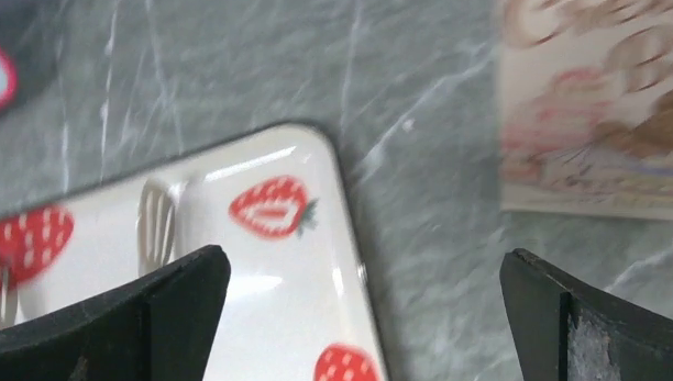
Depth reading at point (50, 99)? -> 46.9 cm
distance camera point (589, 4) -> 13.6 cm
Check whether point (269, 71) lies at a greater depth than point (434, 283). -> Yes
